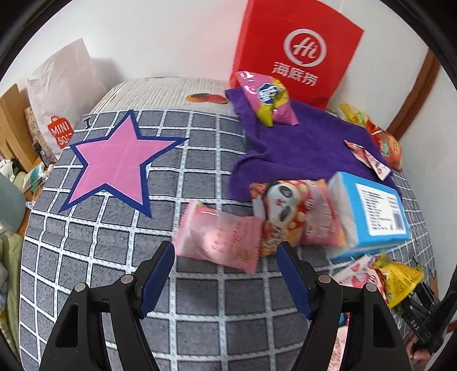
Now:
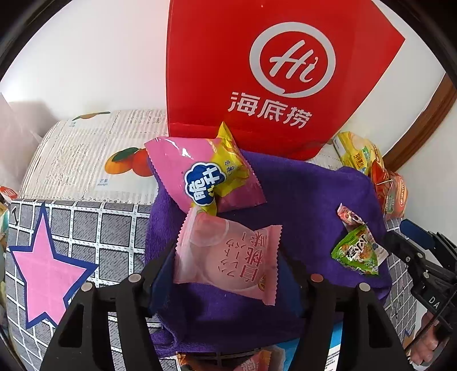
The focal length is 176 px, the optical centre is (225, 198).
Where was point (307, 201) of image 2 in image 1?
[323, 131]
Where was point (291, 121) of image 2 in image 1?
[306, 81]
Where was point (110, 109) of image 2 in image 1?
[177, 75]
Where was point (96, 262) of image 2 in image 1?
[186, 137]
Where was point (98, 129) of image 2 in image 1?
[173, 83]
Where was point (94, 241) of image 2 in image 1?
[185, 126]
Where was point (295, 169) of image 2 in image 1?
[312, 111]
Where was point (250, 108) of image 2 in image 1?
[284, 72]
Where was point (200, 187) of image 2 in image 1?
[267, 94]
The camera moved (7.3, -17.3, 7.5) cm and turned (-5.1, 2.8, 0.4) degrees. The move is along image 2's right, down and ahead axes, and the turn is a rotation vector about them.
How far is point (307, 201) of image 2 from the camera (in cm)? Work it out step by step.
Same point in image 1: (323, 131)
Lens distortion: too large to triangulate
Estimated depth ≈ 22.9 cm
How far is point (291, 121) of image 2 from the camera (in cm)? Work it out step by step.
Same point in image 1: (306, 81)
Lens distortion: too large to triangulate
Estimated depth ≈ 18.3 cm
